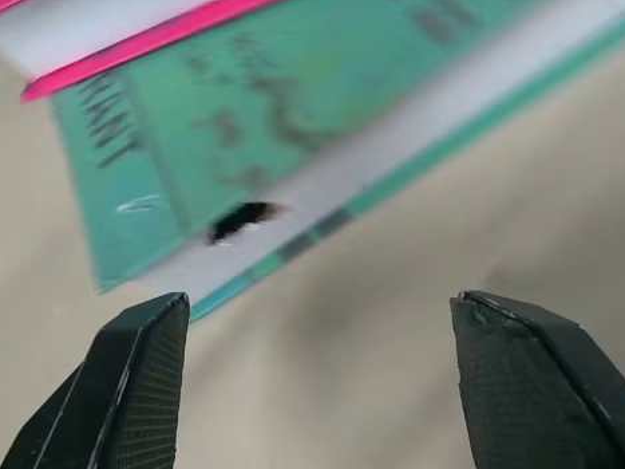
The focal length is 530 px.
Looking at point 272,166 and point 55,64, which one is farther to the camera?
point 55,64

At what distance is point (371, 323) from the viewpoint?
0.416 feet

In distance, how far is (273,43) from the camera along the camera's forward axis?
139 mm

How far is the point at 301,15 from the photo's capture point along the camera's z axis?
0.140m

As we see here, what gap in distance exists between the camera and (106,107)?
154mm

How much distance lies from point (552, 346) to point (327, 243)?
0.076 metres

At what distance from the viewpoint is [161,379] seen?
7.8 cm

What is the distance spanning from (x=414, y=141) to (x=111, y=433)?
100 mm

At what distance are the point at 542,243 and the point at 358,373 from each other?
0.050 m

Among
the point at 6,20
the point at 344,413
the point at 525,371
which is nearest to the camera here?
the point at 525,371

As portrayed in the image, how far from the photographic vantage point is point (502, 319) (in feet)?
0.272

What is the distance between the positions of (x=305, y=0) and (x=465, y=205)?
0.068m

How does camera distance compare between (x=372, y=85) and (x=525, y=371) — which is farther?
(x=372, y=85)

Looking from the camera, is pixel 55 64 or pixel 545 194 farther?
pixel 55 64

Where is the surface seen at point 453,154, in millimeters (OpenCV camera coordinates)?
(35, -20, 138)

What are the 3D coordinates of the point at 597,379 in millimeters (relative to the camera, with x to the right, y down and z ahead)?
(35, 18, 67)

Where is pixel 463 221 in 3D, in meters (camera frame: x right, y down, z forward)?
(0.036, -0.003, 0.129)

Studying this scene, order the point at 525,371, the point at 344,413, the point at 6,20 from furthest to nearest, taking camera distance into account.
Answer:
the point at 6,20 > the point at 344,413 > the point at 525,371

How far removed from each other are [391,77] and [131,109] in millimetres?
75

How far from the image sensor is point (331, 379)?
124 mm

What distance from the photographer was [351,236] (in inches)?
5.49

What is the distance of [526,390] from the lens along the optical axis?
7.4 cm
